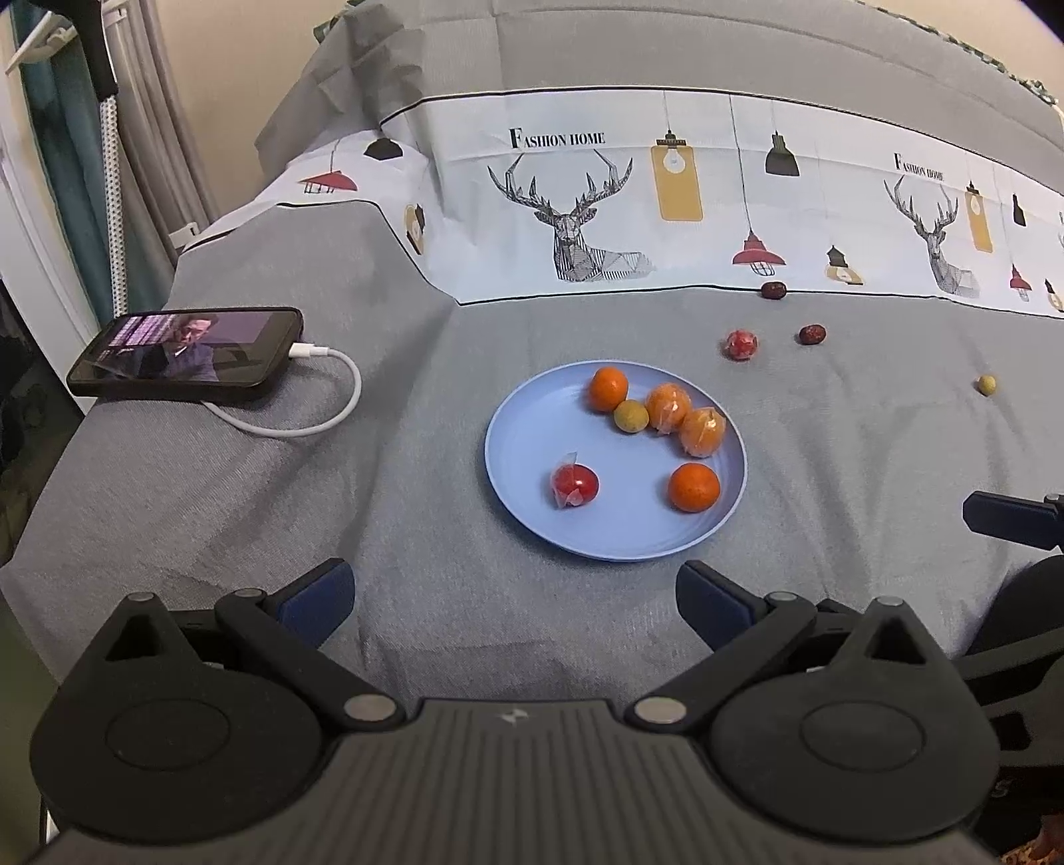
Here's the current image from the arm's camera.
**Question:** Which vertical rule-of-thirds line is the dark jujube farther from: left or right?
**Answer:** Left

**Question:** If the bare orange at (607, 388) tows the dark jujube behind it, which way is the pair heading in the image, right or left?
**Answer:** Left

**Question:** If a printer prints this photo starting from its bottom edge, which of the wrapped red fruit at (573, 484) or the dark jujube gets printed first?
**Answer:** The wrapped red fruit

